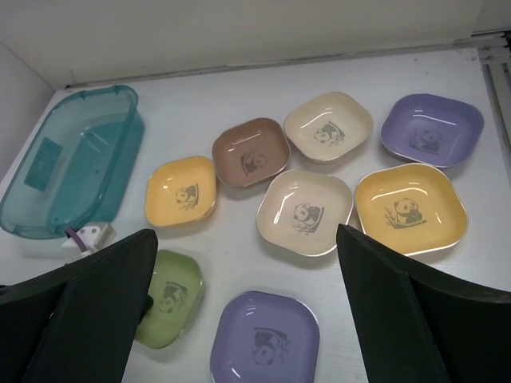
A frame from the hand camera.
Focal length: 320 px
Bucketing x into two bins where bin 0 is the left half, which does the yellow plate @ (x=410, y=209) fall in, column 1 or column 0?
column 1
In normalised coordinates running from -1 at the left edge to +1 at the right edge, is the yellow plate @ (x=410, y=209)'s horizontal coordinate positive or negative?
positive
